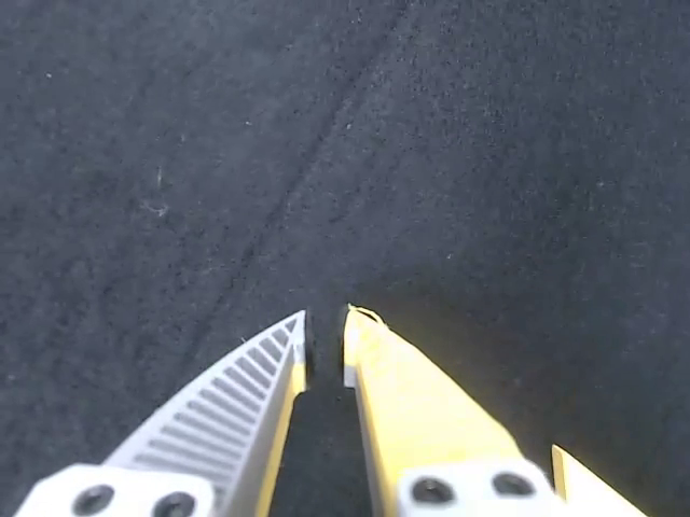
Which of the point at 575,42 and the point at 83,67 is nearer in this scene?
the point at 83,67

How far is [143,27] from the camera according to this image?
0.140 m

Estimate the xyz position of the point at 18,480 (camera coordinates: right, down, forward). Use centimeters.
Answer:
(-9.0, 6.5, 13.9)

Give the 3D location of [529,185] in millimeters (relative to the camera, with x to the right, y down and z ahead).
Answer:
(65, -22, 162)

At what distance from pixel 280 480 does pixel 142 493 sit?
0.299 feet

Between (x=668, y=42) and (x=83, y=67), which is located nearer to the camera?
(x=83, y=67)

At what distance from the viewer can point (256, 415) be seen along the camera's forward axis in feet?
0.303

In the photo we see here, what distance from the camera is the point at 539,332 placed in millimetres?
164

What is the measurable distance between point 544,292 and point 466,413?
8.6 centimetres

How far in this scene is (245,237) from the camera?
0.482 feet

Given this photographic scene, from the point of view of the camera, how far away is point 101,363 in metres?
0.142

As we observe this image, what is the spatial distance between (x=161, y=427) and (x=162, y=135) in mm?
87

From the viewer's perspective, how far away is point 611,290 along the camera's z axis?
6.62 inches

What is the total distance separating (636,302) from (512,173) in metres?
0.063

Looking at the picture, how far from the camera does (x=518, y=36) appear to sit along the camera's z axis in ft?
0.523

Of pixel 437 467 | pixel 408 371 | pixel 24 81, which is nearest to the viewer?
pixel 437 467

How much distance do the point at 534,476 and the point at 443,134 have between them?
0.109 meters

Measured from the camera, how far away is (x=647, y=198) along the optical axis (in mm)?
169

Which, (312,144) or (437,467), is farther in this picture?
(312,144)

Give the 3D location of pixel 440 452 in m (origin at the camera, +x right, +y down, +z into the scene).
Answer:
(0.018, 0.034, 0.084)

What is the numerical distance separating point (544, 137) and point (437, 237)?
0.049 metres

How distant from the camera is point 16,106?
136 millimetres

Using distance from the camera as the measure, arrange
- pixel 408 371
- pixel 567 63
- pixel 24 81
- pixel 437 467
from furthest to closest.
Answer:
pixel 567 63
pixel 24 81
pixel 408 371
pixel 437 467
